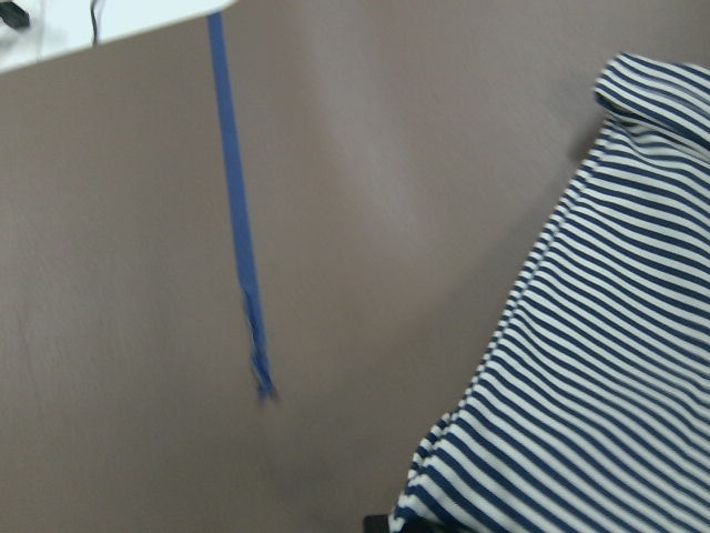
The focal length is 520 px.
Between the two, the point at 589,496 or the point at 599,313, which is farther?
the point at 599,313

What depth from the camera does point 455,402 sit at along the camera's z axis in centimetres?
24.3

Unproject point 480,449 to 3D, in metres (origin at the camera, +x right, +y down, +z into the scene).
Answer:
(0.053, 0.076, 0.219)

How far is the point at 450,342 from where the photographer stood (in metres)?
0.252

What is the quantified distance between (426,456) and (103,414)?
16.3 cm

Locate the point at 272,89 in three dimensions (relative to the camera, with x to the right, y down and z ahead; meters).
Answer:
(-0.052, -0.112, 0.322)

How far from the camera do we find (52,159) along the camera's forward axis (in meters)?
0.327

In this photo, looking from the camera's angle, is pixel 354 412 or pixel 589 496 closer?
pixel 589 496

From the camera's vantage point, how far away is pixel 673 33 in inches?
11.65

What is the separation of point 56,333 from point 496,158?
259 mm

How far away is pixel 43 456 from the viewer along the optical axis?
25.9cm

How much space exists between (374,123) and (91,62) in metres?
0.205

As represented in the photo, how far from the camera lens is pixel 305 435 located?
0.245 meters

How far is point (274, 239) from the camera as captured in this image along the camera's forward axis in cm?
28.4

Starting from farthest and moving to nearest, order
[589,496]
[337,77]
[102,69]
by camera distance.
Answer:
[102,69] → [337,77] → [589,496]

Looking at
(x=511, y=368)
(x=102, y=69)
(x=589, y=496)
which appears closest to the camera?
(x=589, y=496)

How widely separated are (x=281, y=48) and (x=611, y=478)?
0.301m

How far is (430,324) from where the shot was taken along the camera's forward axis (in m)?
0.256

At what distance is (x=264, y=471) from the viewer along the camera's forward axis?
0.795 feet

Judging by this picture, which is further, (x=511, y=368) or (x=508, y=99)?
(x=508, y=99)

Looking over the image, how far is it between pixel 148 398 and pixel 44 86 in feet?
0.772

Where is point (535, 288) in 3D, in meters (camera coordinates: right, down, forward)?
(0.089, 0.009, 0.255)

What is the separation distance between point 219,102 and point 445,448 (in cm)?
24.3
